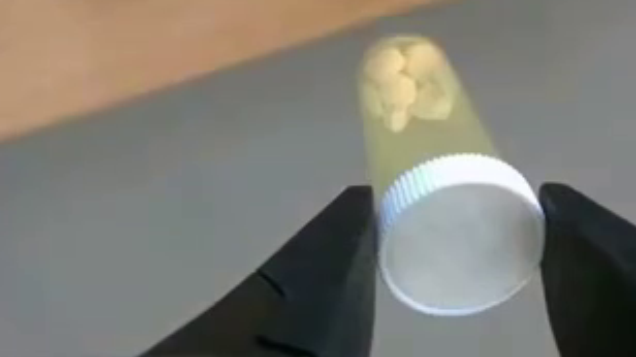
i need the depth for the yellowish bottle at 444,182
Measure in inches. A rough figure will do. 4 in
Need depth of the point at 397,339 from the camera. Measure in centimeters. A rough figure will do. 27 cm
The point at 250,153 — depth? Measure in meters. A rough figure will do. 0.23 m
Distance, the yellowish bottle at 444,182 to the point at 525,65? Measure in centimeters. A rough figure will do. 14 cm
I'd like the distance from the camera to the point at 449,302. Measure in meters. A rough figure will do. 0.10 m
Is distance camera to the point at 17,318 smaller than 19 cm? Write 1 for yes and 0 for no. 0
